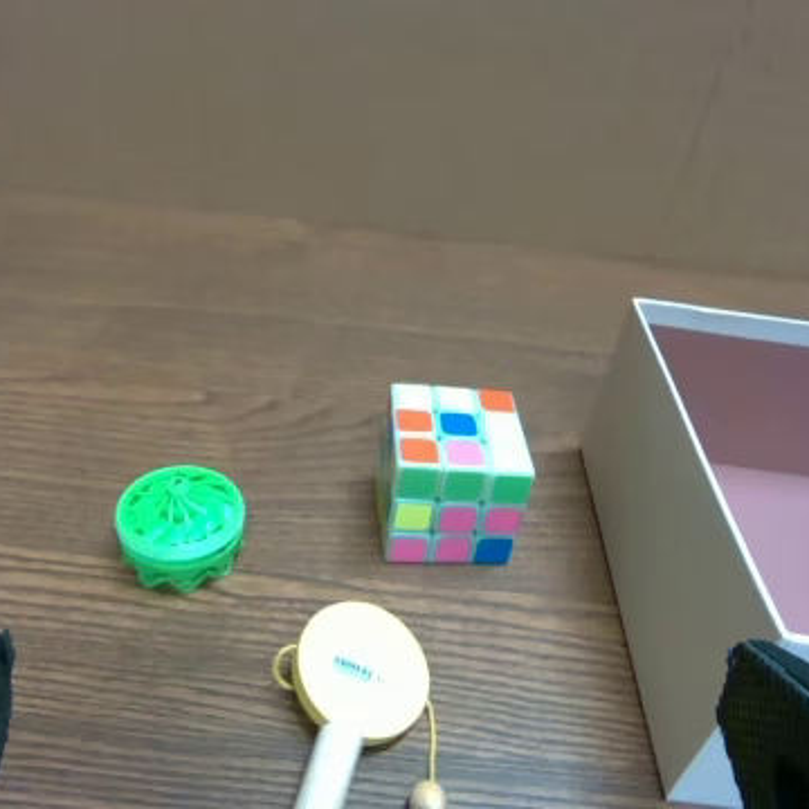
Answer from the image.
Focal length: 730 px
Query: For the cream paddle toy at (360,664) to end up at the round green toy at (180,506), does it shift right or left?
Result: left
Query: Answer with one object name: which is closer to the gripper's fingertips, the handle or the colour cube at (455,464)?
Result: the handle
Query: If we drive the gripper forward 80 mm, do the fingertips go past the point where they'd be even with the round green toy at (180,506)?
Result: no
